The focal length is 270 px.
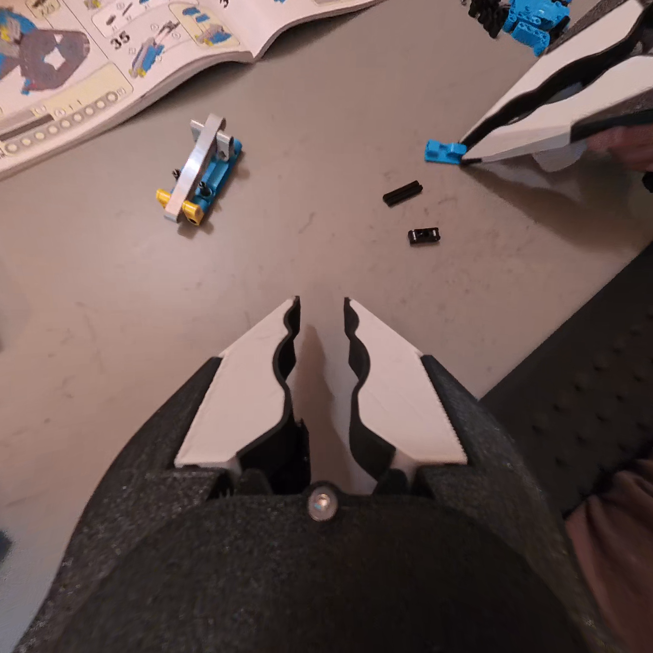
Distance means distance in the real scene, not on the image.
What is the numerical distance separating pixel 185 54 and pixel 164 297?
15.9cm

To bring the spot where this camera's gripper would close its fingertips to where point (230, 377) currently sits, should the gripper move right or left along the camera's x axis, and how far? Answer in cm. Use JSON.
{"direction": "left", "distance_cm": 3.0}

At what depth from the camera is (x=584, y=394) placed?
17.9 cm

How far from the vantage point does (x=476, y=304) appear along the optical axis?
0.200m

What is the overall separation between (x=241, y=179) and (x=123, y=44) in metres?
0.109

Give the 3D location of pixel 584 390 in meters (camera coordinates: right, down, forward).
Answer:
(0.169, 0.042, 0.180)

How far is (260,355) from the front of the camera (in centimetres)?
9.4

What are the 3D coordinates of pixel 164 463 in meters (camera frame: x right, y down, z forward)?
(-0.037, 0.031, 0.062)

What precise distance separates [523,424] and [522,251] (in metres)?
0.131

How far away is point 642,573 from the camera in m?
0.137

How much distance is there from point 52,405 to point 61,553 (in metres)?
0.074

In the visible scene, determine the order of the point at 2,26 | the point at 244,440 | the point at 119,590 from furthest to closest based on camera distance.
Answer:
the point at 2,26 → the point at 244,440 → the point at 119,590

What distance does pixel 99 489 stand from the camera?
58mm

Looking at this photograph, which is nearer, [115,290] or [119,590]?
[119,590]

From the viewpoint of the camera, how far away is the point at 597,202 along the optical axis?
233 mm

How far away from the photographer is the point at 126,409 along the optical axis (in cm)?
15.4

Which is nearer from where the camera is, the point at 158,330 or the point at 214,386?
the point at 214,386

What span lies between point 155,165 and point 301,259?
0.112 metres

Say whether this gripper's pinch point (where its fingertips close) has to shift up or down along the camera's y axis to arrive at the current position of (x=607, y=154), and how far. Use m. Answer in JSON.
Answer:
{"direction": "up", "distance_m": 0.139}

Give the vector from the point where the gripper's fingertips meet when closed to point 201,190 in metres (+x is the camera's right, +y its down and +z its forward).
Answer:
(-0.079, -0.071, 0.020)

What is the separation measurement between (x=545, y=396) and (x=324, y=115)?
25.0 cm

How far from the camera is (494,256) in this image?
8.23 inches

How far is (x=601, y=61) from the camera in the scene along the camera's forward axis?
6.44 inches

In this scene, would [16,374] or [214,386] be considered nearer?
[214,386]

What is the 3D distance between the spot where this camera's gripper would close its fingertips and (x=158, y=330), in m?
0.102

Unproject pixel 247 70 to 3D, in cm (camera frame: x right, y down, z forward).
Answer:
(-5.8, -18.8, 20.1)

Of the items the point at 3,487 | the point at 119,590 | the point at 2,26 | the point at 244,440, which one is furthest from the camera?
the point at 2,26
